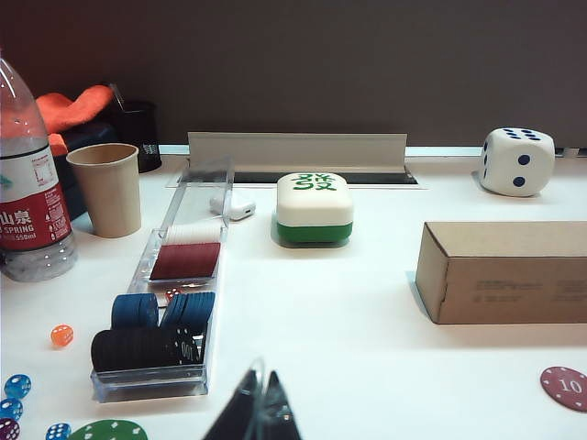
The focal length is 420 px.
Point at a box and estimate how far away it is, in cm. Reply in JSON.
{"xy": [504, 270], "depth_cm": 33.8}
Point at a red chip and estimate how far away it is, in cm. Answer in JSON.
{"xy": [565, 388], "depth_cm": 29.8}
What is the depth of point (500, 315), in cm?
35.7
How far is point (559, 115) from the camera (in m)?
0.725
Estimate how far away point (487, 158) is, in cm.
62.0
